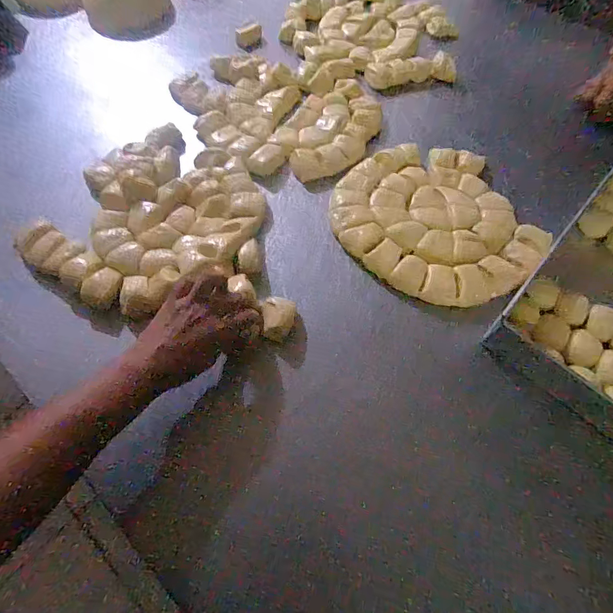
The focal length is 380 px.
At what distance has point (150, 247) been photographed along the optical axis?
489 mm

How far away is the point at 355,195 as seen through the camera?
1.765 ft

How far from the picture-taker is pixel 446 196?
0.539 metres

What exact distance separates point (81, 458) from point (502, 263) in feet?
1.618

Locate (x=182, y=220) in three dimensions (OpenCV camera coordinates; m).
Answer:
(-0.164, -0.114, 0.509)

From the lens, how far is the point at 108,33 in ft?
2.530

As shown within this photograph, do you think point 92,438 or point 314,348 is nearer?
point 92,438

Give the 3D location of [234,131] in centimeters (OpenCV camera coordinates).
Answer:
(-11.1, -27.3, 59.8)

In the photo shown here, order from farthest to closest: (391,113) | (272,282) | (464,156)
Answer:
(391,113) → (464,156) → (272,282)

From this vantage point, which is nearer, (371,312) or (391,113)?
(371,312)

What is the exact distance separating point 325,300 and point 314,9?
2.134 feet

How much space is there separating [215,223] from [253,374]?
0.679 ft

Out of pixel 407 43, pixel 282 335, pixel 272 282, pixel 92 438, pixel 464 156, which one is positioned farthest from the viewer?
pixel 407 43

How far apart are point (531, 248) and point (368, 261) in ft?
0.696

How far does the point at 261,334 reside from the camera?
1.421 feet

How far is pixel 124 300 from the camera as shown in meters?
0.457

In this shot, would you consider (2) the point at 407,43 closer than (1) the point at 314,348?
No

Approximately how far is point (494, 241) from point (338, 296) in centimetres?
21.8

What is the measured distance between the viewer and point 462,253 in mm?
495

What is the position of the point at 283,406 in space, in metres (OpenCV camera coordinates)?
(-0.025, 0.110, 0.425)

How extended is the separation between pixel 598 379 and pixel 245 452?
0.386 m

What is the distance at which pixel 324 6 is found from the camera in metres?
0.773

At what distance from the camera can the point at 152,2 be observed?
788 millimetres
